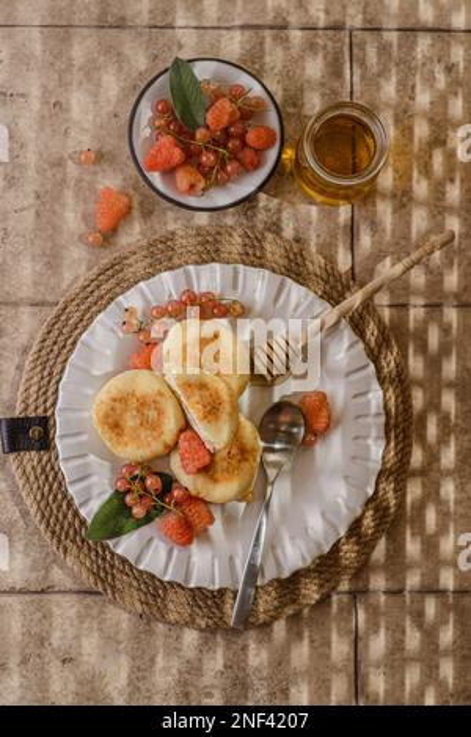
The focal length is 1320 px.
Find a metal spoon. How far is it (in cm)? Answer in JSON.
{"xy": [273, 461], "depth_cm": 94.9}
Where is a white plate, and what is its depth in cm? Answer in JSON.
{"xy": [295, 494], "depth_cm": 96.2}
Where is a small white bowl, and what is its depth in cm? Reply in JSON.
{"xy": [217, 192], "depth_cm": 98.2}
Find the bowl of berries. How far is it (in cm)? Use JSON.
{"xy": [206, 134], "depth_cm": 96.9}
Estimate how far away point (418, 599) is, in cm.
100.8
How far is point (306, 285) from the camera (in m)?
0.990
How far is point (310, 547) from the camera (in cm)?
96.1
